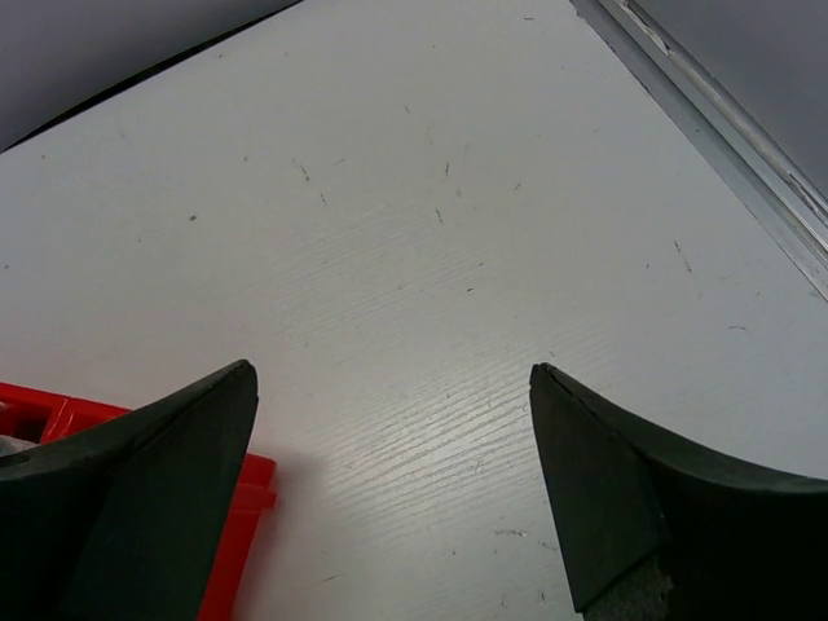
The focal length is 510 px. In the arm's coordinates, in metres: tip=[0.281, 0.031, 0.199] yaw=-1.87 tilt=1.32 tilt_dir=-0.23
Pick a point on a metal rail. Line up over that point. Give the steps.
Metal rail: pixel (726, 144)
Spot straight below the gripper: (483, 465)
Gap right in the picture ~ 0.190 m
Gap up in the picture ~ 0.224 m
Picture right, in the arm's axes = (cos(yaw), sin(yaw)) = (cos(-1.87), sin(-1.87)) = (-0.295, -0.956)
Picture up, in the arm's axes = (-sin(yaw), cos(yaw)) = (0.956, -0.295)
Move = gap right * picture right + gap up * picture up = 0.190 * (-0.295, -0.956) + 0.224 * (0.956, -0.295) = (0.158, -0.248) m
Goal = tip + move = (0.281, 0.031) + (0.158, -0.248) = (0.439, -0.217) m
Distance to move = sqrt(0.158**2 + (-0.248)**2) = 0.294 m
Lined up to begin with (within 0.02 m)? 0.294 >= 0.02, so no
